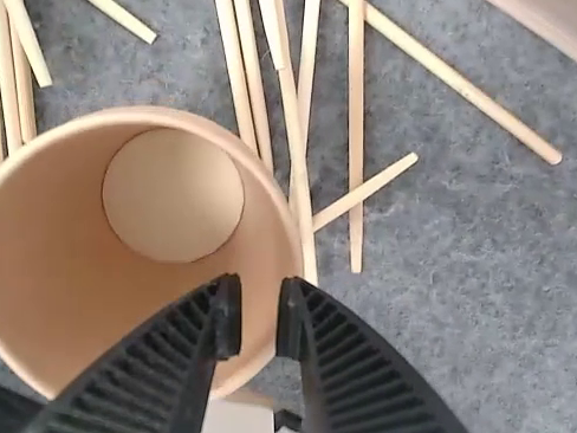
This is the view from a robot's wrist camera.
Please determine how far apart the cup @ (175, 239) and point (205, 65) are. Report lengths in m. 0.070
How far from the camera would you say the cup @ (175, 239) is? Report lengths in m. 0.215
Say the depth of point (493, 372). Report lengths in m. 0.255
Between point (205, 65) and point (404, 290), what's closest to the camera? point (205, 65)
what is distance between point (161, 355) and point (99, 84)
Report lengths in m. 0.143
